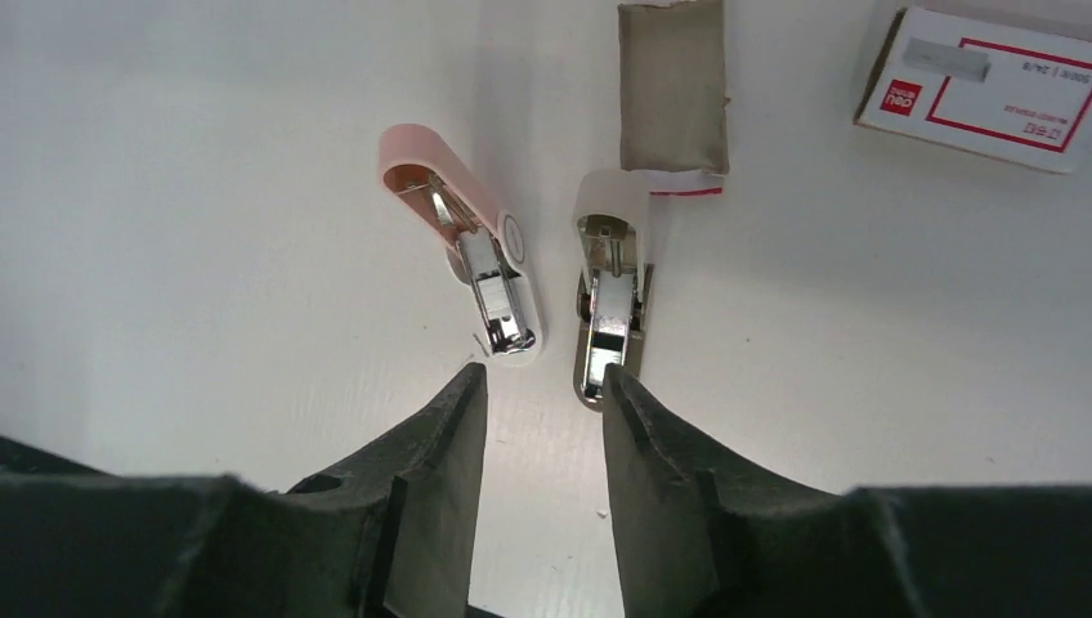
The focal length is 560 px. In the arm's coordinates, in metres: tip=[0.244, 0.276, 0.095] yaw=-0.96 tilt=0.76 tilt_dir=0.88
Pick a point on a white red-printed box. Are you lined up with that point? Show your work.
White red-printed box: at (980, 84)
Where the gripper would land if lowered straight down: (589, 323)
Error right in the picture ≈ 0.128 m
Error up in the picture ≈ 0.085 m
Picture right, in the arm's axes = (cos(yaw), sin(yaw)) = (cos(-0.96), sin(-0.96)) = (0.574, -0.819)
Picture up, in the arm's axes = (-sin(yaw), cos(yaw)) = (0.819, 0.574)
Move = error right · picture right + error up · picture up = 0.128 · (0.574, -0.819) + 0.085 · (0.819, 0.574) = (0.143, -0.056) m
New position = tip + move = (0.244, 0.276) + (0.143, -0.056) = (0.387, 0.220) m
Distance to move = √(0.143² + (-0.056)²) = 0.154 m
Lined up (within 0.02 m)? 0.154 ≥ 0.02, so no
